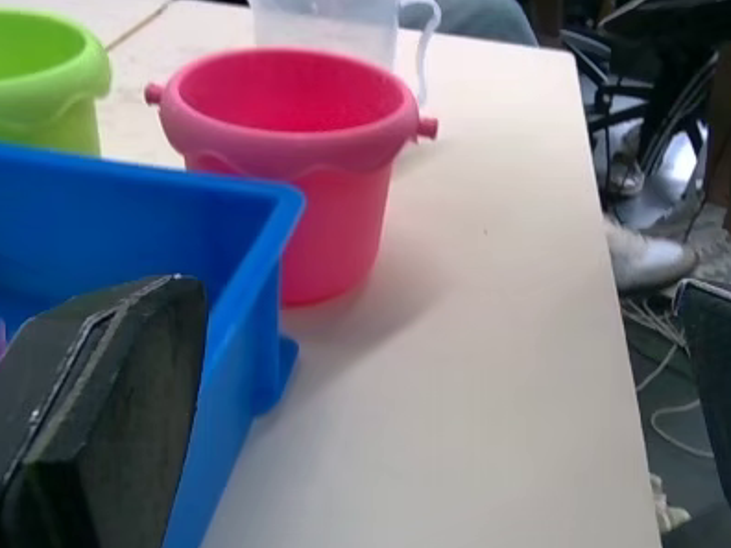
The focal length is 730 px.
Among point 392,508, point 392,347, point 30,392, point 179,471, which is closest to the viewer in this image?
point 30,392

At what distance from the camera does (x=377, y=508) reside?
0.819 feet

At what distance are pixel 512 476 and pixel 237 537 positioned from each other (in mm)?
103

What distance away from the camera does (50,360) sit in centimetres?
6.7

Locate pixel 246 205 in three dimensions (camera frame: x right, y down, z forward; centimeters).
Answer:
(-4.4, -2.5, 27.4)

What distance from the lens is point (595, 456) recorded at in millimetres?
277

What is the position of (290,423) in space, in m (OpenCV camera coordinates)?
(-0.029, 0.058, 0.281)

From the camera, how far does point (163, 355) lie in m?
0.080

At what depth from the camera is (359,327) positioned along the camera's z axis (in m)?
0.335

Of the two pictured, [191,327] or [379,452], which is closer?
[191,327]

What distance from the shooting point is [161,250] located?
0.952 ft

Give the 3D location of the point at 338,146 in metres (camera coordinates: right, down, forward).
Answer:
(-0.010, -0.049, 0.290)

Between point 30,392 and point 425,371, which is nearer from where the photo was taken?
point 30,392

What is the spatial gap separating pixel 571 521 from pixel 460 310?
5.03 inches

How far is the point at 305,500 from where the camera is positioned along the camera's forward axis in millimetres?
249

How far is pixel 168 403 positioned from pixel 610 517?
215 millimetres

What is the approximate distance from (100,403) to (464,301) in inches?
11.99

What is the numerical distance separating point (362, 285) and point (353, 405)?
84 mm

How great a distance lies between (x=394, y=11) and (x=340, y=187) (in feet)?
0.646

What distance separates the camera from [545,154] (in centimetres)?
49.6

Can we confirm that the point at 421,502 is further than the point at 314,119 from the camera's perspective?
No

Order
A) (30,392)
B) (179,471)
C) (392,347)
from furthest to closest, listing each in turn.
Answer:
(392,347) → (179,471) → (30,392)

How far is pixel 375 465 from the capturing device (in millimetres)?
267
